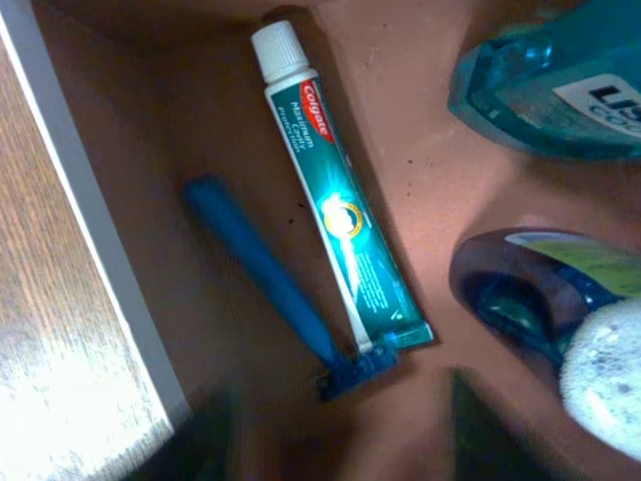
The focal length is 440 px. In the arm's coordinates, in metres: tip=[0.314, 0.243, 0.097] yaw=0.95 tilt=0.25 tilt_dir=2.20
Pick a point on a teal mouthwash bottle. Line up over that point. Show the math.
Teal mouthwash bottle: pixel (622, 80)
Going straight down, the gripper lands at: (305, 273)
Gap right in the image ≈ 0.067 m
Gap up in the image ≈ 0.069 m
Image right, in the arm's axes = (cos(yaw), sin(yaw)) = (cos(0.95), sin(0.95)) = (0.582, 0.813)
Image up, in the arm's axes = (-sin(yaw), cos(yaw)) = (-0.813, 0.582)
Move = gap right * image right + gap up * image up = 0.067 * (0.582, 0.813) + 0.069 * (-0.813, 0.582) = (-0.017, 0.095) m
Goal = tip + move = (0.314, 0.243) + (-0.017, 0.095) = (0.297, 0.338) m
Distance to move = sqrt((-0.017)^2 + 0.095^2) = 0.097 m
Already lined up (within 0.02 m)? 0.097 >= 0.02, so no
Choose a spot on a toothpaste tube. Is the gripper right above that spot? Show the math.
Toothpaste tube: pixel (387, 321)
Going straight down, the gripper lands at: (305, 273)
Gap right in the image ≈ 0.036 m
Gap up in the image ≈ -0.020 m
Image right, in the arm's axes = (cos(yaw), sin(yaw)) = (cos(0.95), sin(0.95)) = (0.582, 0.813)
Image up, in the arm's axes = (-sin(yaw), cos(yaw)) = (-0.813, 0.582)
Move = gap right * image right + gap up * image up = 0.036 * (0.582, 0.813) + (-0.020) * (-0.813, 0.582) = (0.037, 0.018) m
Goal = tip + move = (0.314, 0.243) + (0.037, 0.018) = (0.351, 0.261) m
Distance to move = sqrt(0.037^2 + 0.018^2) = 0.041 m
Lined up (within 0.02 m)? 0.041 >= 0.02, so no
